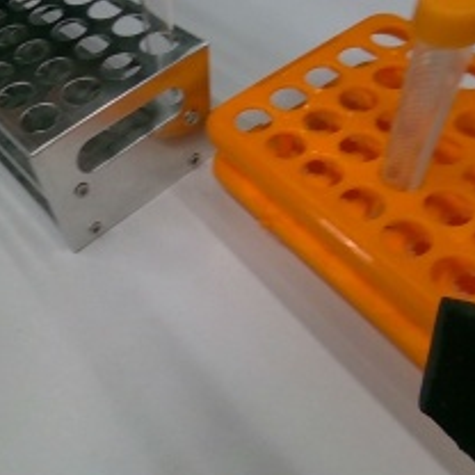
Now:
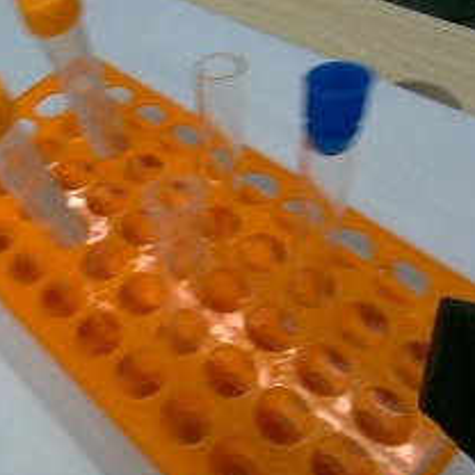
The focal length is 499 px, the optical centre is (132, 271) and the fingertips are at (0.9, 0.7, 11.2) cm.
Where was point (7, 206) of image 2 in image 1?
[325, 146]
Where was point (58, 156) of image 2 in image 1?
[374, 105]
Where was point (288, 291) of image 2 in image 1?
out of view
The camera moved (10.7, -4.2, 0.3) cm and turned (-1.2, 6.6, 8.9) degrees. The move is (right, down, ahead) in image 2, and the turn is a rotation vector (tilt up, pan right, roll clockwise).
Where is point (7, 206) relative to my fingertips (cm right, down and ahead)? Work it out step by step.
Match in image 1: (325, 146)
Lens distortion: small
Corrected for the turn = (325, 146) rotated by (1.2, -6.6, -8.9) degrees = (241, 116)
Disparity in x = 241 - 7 = 234 px
Pixels from centre = 241 - 132 = 109 px
Depth = (focal length * move right - pixels from centre * move ahead) / disparity = (499 * 10.7 - 109 * 0.3) / 234 = (5339.3 - 32.7) / 234 = 5306.6 / 234 = 22.7 cm
Right of the camera = (x - centre x) * depth / focal length = (7 - 132) * 22.7 / 499 = -5.7 cm
Down from the camera = (y - centre y) * depth / focal length = (206 - 271) * 22.7 / 499 = -3.0 cm
Offset = (right, down, depth) - fingertips = (-5.7, -3.0, 22.7) - (0.9, 0.7, 11.2) = (-6.6, -3.7, 11.5) cm
Between the fingers? no
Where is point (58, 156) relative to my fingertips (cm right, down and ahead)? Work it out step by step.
Match in image 1: (374, 105)
Lens distortion: small
Corrected for the turn = (374, 105) rotated by (1.2, -6.6, -8.9) degrees = (280, 71)
Disparity in x = 280 - 58 = 222 px
Pixels from centre = 280 - 132 = 148 px
Depth = (focal length * move right - pixels from centre * move ahead) / disparity = (499 * 10.7 - 148 * 0.3) / 222 = (5339.3 - 44.4) / 222 = 5294.9 / 222 = 23.9 cm
Right of the camera = (x - centre x) * depth / focal length = (58 - 132) * 23.9 / 499 = -3.5 cm
Down from the camera = (y - centre y) * depth / focal length = (156 - 271) * 23.9 / 499 = -5.5 cm
Offset = (right, down, depth) - fingertips = (-3.5, -5.5, 23.9) - (0.9, 0.7, 11.2) = (-4.4, -6.2, 12.7) cm
Between the fingers? no
